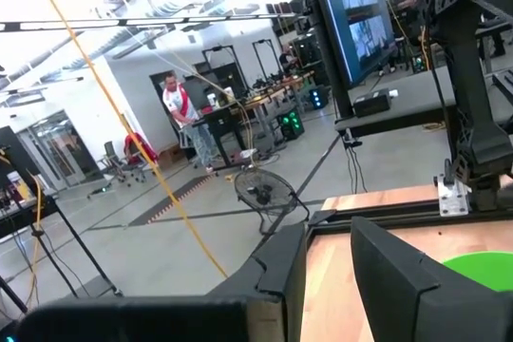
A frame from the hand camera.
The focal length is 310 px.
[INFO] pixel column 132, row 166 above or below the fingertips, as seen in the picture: above
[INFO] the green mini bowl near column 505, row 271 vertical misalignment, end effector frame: down 10.2 centimetres
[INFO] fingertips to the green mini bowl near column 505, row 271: 21.8 centimetres
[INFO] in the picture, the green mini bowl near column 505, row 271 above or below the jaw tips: below
